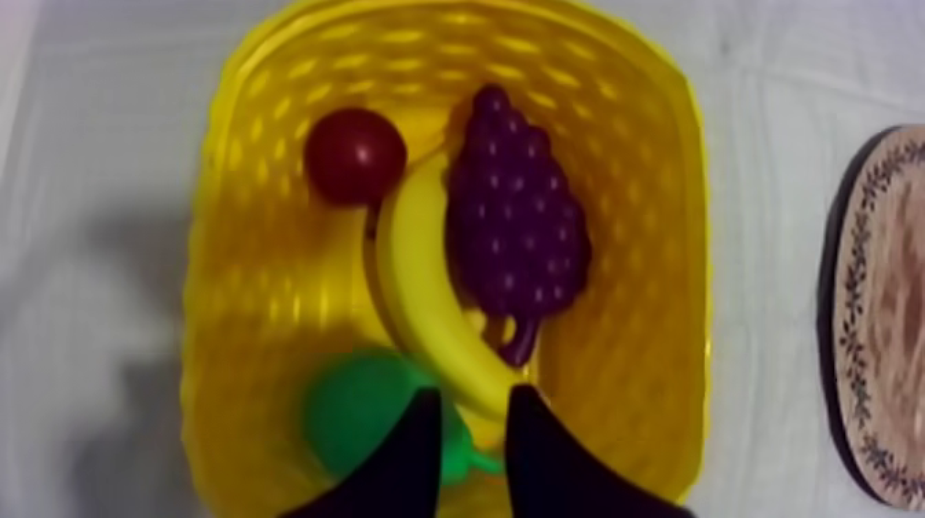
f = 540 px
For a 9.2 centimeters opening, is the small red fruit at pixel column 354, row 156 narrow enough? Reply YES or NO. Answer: YES.
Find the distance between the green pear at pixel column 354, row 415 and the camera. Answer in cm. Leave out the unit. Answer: 23.1
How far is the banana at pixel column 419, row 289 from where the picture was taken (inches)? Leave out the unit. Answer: 10.0
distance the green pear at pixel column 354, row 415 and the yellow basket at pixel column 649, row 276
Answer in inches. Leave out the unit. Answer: 5.8
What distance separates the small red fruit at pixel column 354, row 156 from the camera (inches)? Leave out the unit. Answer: 10.0
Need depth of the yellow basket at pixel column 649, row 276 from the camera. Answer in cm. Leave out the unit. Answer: 23.0
